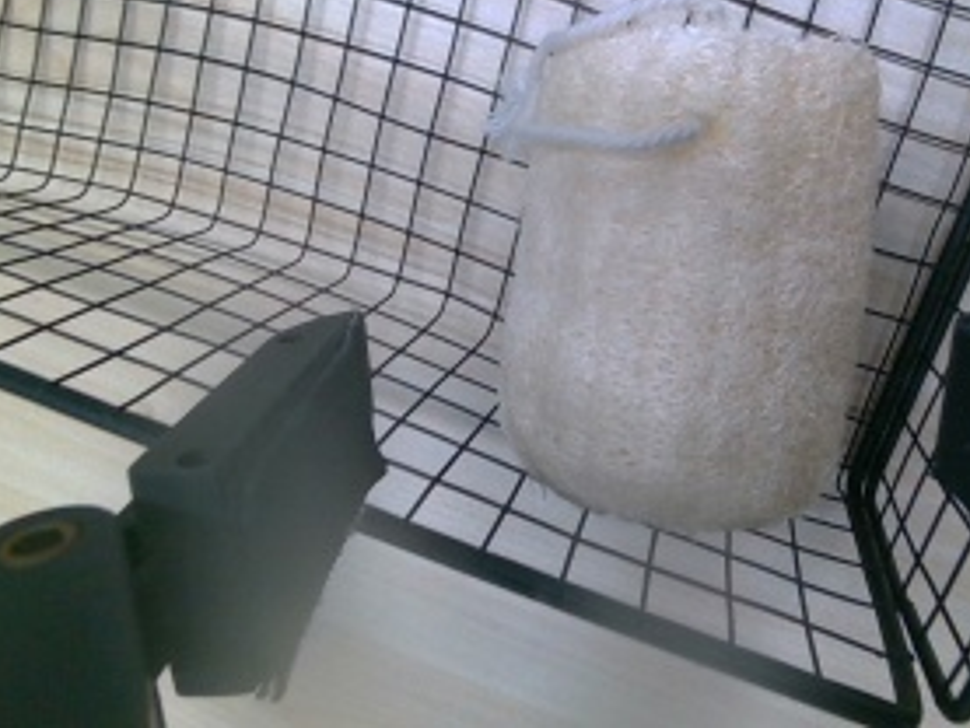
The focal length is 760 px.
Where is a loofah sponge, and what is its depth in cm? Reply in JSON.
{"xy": [688, 124], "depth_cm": 11.1}
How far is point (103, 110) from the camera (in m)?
0.203
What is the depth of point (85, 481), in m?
0.229
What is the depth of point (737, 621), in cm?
19.3
